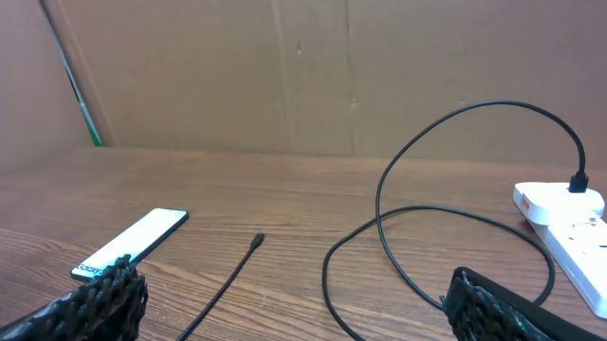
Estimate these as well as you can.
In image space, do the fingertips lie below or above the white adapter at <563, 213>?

below

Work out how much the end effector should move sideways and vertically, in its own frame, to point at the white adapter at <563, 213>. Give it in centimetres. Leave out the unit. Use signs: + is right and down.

[28.8, 11.3]

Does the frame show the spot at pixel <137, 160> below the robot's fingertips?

no

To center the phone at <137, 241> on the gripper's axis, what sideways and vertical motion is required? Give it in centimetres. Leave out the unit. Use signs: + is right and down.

[-23.6, 20.6]

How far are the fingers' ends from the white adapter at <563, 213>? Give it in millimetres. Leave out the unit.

377

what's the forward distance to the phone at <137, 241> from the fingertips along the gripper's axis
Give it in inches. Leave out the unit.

11.2

